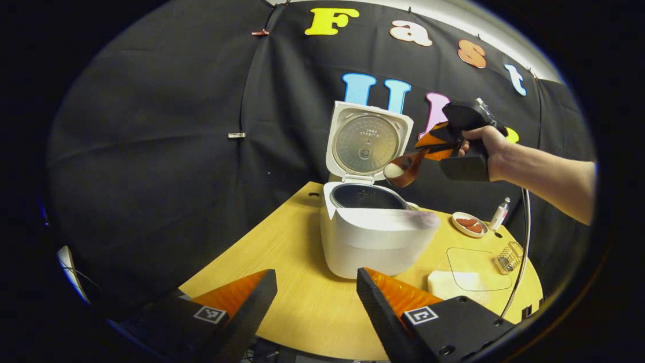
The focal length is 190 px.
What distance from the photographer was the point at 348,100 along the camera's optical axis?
0.845 metres

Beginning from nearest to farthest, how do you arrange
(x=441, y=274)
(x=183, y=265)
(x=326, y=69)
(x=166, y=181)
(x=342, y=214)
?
(x=342, y=214), (x=441, y=274), (x=166, y=181), (x=183, y=265), (x=326, y=69)

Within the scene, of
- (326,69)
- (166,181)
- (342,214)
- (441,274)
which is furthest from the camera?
(326,69)

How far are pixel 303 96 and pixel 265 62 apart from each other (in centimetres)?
33.0

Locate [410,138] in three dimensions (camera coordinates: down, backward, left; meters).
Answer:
(-0.242, -0.825, -0.438)

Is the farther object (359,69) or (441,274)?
(359,69)

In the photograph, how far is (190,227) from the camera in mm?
679

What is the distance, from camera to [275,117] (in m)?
0.901

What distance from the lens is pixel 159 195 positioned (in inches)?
19.83

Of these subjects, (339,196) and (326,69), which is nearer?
(339,196)

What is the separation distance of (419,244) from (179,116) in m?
0.885

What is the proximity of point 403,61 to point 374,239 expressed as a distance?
3.192ft

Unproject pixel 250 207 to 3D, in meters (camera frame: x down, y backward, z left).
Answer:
(0.171, -1.023, 0.427)

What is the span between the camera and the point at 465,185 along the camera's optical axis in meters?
0.792

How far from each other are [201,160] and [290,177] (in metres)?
0.487

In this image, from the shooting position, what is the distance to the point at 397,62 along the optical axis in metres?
0.707

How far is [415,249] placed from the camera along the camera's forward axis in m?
0.328

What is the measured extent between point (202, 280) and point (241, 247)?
0.516ft

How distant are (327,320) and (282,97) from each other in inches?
40.57

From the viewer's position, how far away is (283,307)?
0.273 m

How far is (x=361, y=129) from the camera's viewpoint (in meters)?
0.505

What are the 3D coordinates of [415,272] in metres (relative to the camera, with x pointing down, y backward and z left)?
(0.274, -0.400, -0.256)

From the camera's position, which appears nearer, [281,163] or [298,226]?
[298,226]
